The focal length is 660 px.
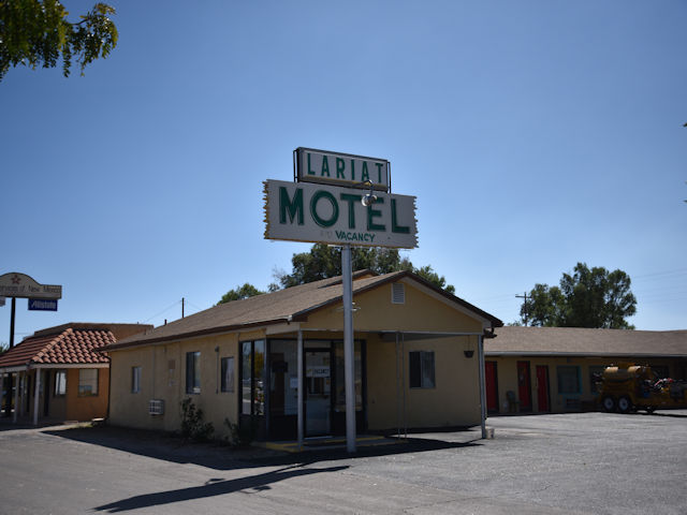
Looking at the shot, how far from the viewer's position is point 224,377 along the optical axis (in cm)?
1700

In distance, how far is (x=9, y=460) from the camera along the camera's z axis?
13.4 meters

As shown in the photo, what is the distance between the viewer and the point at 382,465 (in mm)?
11766

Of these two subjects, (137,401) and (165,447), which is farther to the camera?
(137,401)

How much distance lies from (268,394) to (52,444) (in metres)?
6.42

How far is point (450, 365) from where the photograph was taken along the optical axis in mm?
20469

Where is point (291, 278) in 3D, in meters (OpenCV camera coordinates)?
(-4.17, 1.68, 53.16)

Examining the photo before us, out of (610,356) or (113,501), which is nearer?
(113,501)

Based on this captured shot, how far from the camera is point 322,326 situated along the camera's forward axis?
48.0 feet

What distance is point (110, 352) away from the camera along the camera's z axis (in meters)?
25.8

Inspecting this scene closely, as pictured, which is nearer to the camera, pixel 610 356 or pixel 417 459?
pixel 417 459

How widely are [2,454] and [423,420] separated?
36.4 ft

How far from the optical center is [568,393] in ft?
97.8

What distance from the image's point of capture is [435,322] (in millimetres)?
16688

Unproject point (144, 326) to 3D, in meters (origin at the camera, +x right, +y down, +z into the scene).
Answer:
(-9.20, 3.20, 30.64)

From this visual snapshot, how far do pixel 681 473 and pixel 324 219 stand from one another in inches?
335

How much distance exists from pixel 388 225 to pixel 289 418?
17.0 ft

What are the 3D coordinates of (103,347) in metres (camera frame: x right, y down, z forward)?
(-9.19, 3.43, 25.42)

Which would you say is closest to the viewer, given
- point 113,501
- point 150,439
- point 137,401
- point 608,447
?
point 113,501

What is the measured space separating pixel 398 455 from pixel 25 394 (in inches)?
870

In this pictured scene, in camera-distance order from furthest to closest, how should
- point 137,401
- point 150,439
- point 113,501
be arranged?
point 137,401 → point 150,439 → point 113,501

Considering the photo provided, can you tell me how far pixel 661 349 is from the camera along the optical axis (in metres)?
32.3

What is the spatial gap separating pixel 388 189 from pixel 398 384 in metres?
5.96
